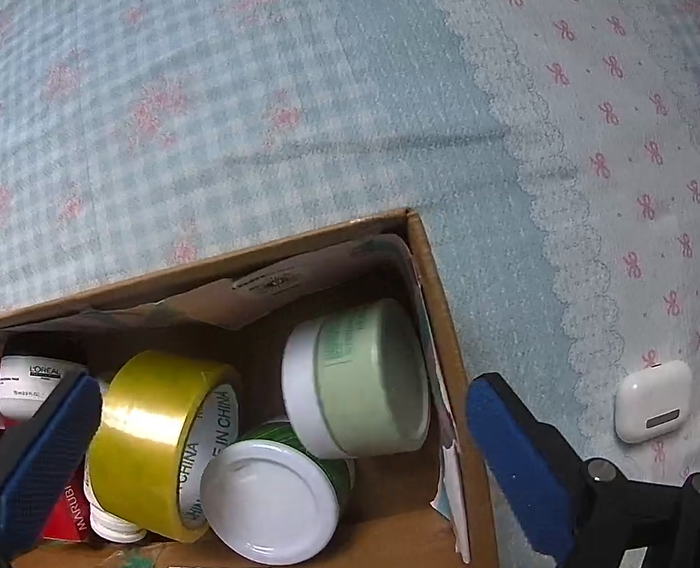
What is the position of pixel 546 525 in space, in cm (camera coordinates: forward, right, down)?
(7.3, 4.3, 5.0)

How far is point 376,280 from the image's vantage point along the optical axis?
0.731 feet

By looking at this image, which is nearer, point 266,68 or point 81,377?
point 81,377

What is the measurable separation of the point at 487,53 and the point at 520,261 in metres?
0.125

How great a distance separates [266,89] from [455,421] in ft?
0.686

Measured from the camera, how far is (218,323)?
21.0 centimetres

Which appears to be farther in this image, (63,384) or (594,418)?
(594,418)

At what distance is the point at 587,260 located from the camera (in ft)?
0.718

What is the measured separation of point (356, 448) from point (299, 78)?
0.204m

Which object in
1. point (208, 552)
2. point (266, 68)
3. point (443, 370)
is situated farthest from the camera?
point (266, 68)

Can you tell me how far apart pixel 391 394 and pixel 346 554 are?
0.321ft

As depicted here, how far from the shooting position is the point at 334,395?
17.0 centimetres

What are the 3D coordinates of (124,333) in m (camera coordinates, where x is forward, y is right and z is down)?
(0.235, -0.135, 0.032)

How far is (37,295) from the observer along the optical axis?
25.1cm

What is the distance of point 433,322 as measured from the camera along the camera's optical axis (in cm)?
13.3

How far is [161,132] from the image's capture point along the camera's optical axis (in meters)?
0.244

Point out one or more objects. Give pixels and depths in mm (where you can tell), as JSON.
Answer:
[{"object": "pale green-lidded jar", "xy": [361, 379], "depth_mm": 168}, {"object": "white-lidded green jar", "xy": [273, 502], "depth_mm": 178}, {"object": "black-lidded white jar", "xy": [31, 382], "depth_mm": 190}, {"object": "yellow tape roll", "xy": [157, 425], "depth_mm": 154}, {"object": "white earbud case", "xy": [653, 404]}]

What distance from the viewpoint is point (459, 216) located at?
22.8 cm
